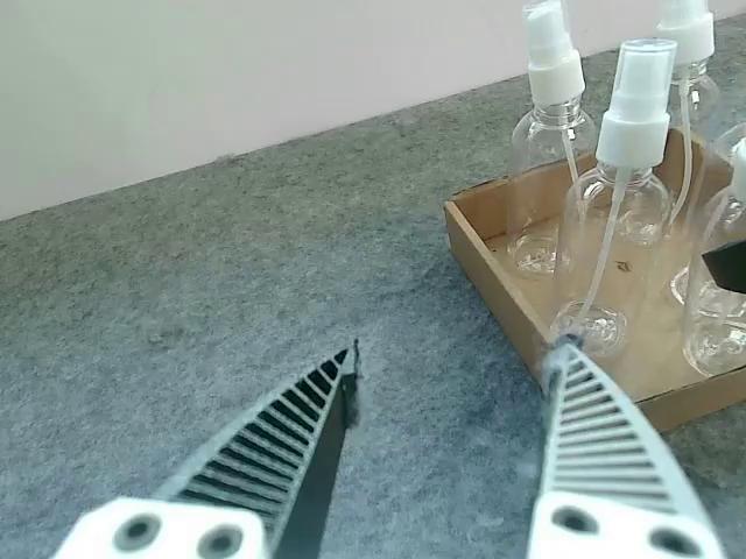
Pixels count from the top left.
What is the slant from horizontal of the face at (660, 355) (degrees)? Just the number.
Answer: 0
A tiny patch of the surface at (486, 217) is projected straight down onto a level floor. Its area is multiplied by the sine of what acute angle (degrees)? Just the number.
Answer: 4
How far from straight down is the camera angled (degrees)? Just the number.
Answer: 45
